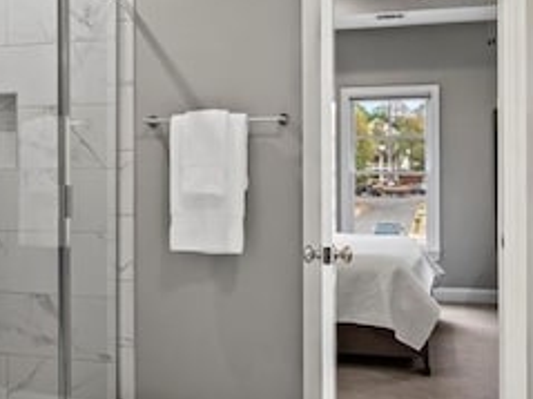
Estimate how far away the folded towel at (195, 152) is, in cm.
288.1
